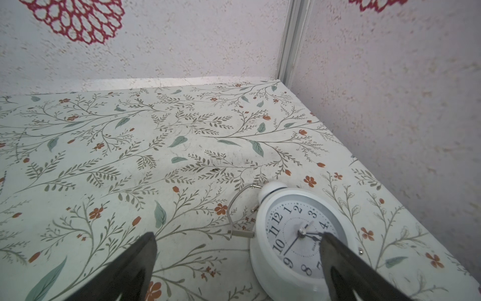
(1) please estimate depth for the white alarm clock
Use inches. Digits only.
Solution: 6.1
